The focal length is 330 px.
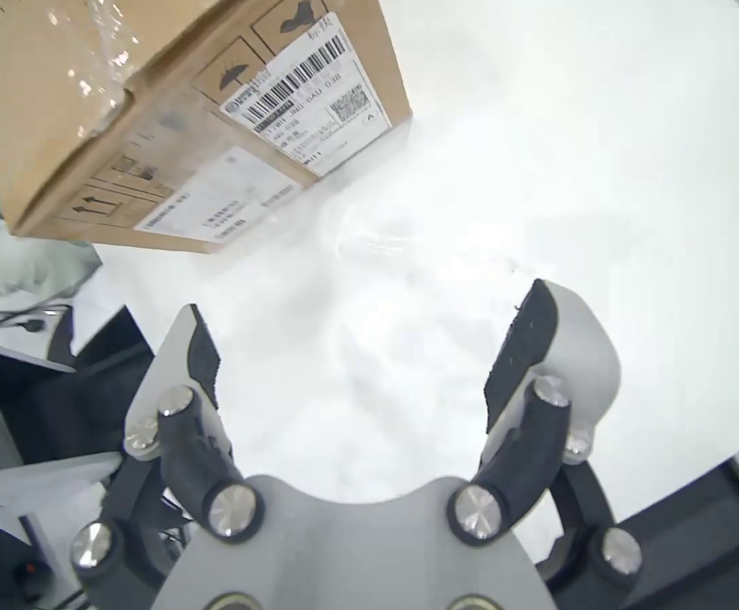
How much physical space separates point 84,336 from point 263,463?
64.0 centimetres

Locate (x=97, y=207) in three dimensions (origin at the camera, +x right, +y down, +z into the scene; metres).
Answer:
(-0.162, -0.058, 0.181)

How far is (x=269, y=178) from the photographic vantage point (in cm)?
24.4

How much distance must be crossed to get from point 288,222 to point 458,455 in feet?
0.826

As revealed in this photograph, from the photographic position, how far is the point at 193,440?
0.238 feet

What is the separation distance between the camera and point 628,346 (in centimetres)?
22.7

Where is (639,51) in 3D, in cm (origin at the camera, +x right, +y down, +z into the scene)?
(20.1, -18.8, 20.9)

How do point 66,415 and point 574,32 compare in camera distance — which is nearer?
point 574,32

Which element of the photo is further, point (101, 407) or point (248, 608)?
point (101, 407)

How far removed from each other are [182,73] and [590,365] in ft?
0.621

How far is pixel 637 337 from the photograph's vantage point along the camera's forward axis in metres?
0.225

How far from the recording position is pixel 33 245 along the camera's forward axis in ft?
2.036

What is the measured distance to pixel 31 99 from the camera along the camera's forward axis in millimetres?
149

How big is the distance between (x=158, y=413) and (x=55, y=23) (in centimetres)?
21.4

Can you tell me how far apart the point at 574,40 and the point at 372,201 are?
200mm

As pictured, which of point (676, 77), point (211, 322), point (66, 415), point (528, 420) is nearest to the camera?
point (528, 420)

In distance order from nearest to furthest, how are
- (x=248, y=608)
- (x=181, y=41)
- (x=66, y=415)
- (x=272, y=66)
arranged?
(x=248, y=608) < (x=181, y=41) < (x=272, y=66) < (x=66, y=415)

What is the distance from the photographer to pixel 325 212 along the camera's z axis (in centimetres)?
28.5

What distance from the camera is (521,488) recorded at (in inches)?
2.49

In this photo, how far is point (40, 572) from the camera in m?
1.191

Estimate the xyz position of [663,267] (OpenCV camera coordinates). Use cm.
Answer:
(21.0, -2.6, 21.7)

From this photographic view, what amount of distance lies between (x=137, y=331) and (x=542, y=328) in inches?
32.61

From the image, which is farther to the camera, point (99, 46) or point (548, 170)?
point (548, 170)
